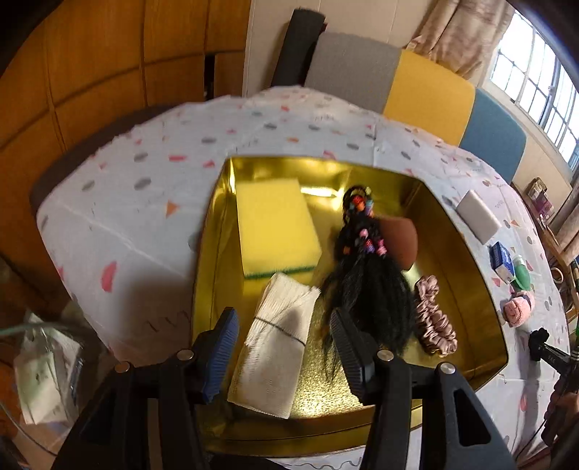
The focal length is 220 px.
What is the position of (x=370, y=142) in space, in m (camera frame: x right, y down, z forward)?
(0.202, -0.259, 0.447)

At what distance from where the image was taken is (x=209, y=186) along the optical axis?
0.280 metres

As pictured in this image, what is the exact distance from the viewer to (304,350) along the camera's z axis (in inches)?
6.69

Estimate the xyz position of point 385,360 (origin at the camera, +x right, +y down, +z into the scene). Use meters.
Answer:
(0.038, 0.041, 0.071)

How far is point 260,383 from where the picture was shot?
11.9cm

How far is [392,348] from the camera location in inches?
5.73

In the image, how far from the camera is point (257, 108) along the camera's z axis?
0.503m

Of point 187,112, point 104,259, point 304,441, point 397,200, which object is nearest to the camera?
point 304,441

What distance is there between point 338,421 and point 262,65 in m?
1.600

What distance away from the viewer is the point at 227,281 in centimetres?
20.2

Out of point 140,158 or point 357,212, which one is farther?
point 140,158

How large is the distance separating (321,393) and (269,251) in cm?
12.6

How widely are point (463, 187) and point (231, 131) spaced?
61.4 cm

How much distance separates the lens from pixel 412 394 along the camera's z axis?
2.40 inches

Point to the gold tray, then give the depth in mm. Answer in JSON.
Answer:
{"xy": [464, 251], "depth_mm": 201}

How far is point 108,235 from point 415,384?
31.5 centimetres

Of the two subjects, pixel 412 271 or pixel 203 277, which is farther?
pixel 412 271

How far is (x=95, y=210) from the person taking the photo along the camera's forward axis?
23.6 cm
